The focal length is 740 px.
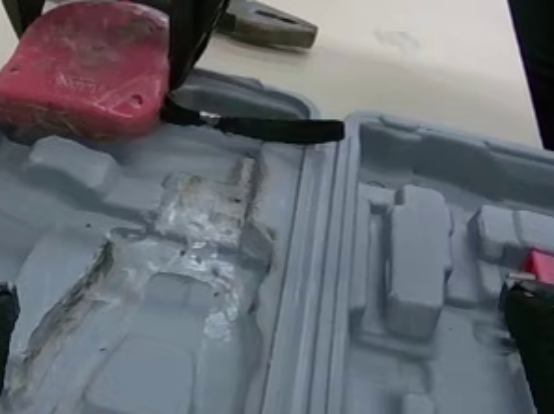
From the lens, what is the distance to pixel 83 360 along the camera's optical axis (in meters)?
0.192

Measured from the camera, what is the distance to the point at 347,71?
384 millimetres

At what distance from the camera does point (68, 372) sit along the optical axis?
0.618ft

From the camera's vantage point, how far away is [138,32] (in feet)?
0.916

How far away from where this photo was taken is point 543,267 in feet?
0.807

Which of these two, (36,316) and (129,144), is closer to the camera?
(36,316)

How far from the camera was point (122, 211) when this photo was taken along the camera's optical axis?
24.1cm

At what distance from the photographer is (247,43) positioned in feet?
1.269

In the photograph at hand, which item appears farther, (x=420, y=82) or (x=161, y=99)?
(x=420, y=82)

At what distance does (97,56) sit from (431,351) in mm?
155

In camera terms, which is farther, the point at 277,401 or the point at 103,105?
the point at 103,105

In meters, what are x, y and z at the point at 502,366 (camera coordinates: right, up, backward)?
(0.065, -0.047, -0.220)

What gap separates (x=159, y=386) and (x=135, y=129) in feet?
0.333

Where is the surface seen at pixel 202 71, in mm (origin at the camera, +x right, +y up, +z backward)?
(-32, 54, -300)

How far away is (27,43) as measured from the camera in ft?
0.870

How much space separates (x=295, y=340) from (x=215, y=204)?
0.070m

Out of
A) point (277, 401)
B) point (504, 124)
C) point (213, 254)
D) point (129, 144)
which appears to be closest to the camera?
point (277, 401)

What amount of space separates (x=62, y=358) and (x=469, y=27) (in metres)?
0.351

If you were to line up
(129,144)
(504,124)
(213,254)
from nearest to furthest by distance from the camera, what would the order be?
(213,254) < (129,144) < (504,124)

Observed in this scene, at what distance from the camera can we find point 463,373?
0.214 metres

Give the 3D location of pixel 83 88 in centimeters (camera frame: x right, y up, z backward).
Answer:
(-6.9, 4.1, -25.5)

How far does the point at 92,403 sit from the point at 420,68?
0.281 m

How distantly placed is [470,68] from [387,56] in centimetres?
4.7
